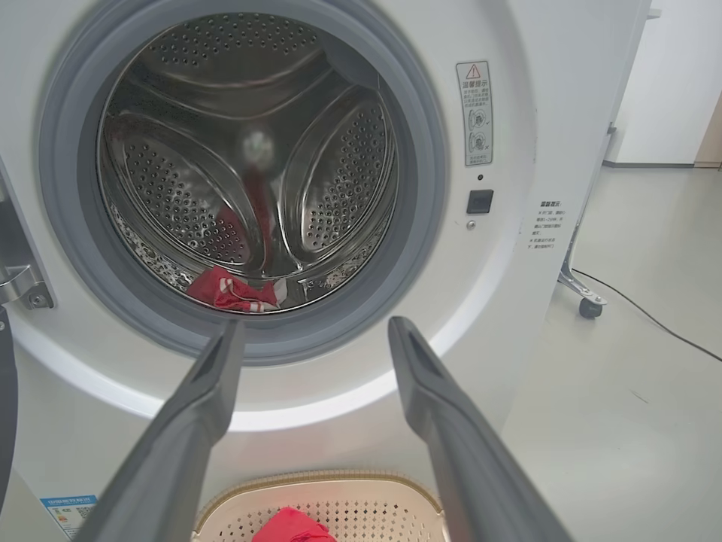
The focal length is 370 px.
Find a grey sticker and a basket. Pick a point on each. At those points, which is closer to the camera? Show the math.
Grey sticker: at (471, 70), depth ≈ 26.9 cm
Basket: at (371, 505), depth ≈ 42.1 cm
Compare the depths: 26.9 < 42.1
Closer to the camera: grey sticker
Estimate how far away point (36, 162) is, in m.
0.271
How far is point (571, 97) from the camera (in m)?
0.273
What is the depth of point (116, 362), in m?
0.355
